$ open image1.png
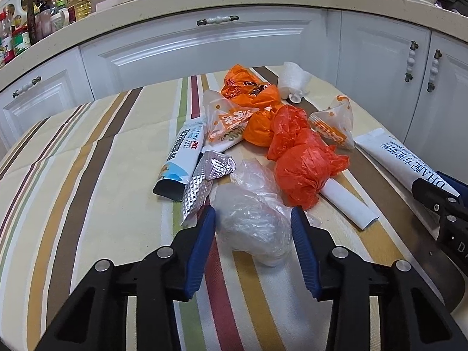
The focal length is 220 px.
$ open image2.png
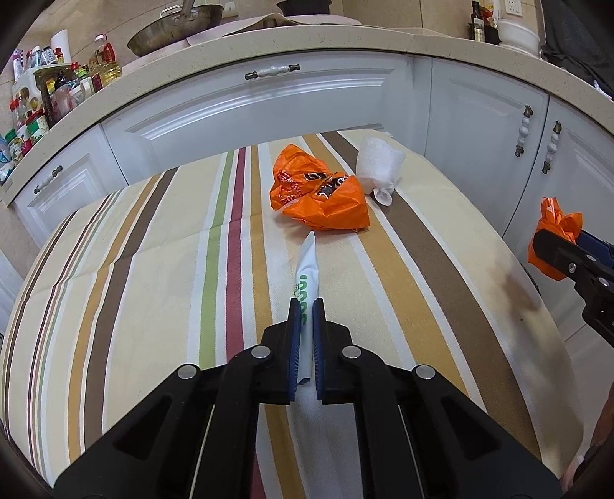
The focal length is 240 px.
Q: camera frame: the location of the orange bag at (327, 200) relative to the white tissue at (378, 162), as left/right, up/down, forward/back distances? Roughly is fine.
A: left by 2 inches, then down by 2 inches, then back by 1 inch
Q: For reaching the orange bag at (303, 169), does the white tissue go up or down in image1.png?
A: down
